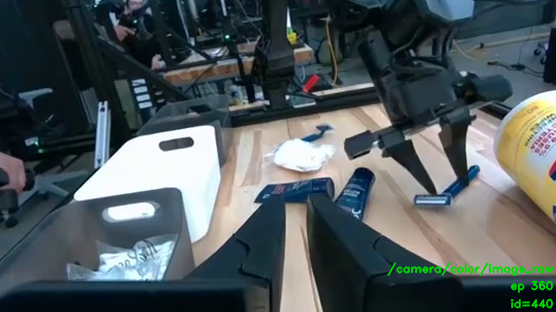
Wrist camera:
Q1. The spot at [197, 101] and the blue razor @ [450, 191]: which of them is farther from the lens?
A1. spot at [197, 101]

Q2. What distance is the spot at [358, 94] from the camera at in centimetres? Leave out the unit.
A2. 78.6

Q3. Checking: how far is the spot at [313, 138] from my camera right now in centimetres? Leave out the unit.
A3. 61.1

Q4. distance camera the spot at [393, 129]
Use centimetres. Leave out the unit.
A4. 38.6

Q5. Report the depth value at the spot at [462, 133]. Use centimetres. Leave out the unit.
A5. 37.3

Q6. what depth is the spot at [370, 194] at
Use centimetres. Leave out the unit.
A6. 42.5

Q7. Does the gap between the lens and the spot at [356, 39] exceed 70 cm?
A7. no

